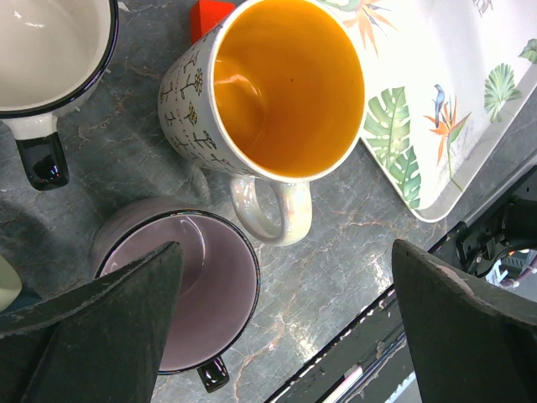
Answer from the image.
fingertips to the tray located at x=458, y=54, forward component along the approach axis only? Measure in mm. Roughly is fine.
288
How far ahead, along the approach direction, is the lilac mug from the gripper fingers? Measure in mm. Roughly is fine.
23
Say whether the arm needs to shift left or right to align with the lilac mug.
left
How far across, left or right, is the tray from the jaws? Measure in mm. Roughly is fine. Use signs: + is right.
186
